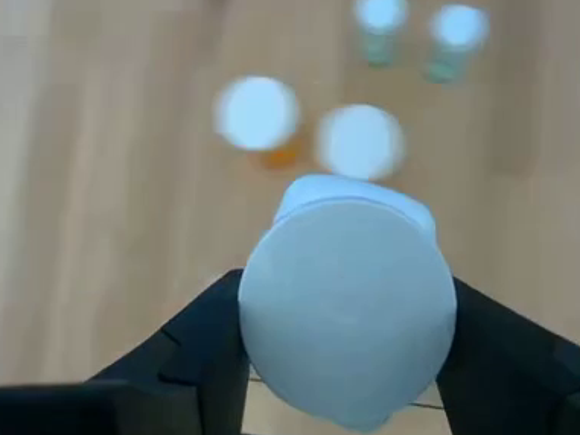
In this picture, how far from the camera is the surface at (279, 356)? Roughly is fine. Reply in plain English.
The estimated depth of the surface at (279, 356) from the camera is 88 millimeters.
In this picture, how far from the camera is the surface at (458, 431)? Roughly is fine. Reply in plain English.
The estimated depth of the surface at (458, 431) from the camera is 89 millimeters.
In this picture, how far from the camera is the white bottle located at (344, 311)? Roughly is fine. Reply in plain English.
The estimated depth of the white bottle located at (344, 311) from the camera is 88 millimeters.
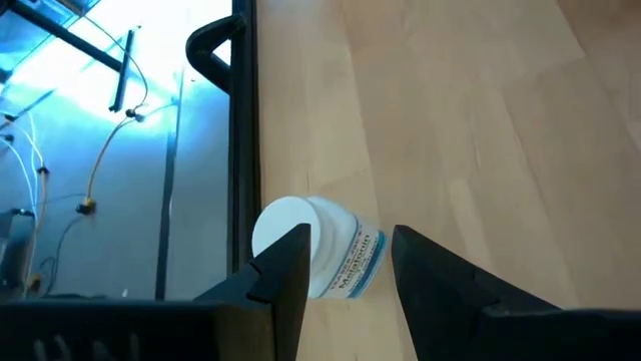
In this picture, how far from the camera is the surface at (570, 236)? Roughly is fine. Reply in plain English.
The estimated depth of the surface at (570, 236) from the camera is 163 millimeters.
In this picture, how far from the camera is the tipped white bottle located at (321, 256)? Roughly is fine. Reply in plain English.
The estimated depth of the tipped white bottle located at (321, 256) from the camera is 147 millimeters.
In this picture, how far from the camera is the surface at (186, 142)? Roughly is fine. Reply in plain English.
The estimated depth of the surface at (186, 142) from the camera is 1738 millimeters.
